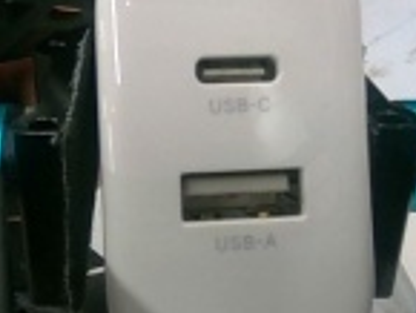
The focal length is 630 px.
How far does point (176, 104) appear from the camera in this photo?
0.07m

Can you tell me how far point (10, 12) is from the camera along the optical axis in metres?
0.11

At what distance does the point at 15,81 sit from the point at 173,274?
0.09m

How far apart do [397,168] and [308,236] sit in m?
0.02

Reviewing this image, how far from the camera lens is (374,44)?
49.8 centimetres

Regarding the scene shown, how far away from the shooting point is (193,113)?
0.233 ft

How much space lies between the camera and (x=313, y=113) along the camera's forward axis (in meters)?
0.07

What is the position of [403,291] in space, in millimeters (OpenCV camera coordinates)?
(86, 60, 296)

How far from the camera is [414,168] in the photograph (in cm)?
8.9

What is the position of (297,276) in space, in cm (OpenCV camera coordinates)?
(1.0, 1.4, 7.6)

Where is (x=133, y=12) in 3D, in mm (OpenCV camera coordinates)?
(-9, -17, 71)

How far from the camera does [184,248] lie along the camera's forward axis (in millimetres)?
74

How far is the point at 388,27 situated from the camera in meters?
0.51

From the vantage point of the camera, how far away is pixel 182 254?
74 millimetres
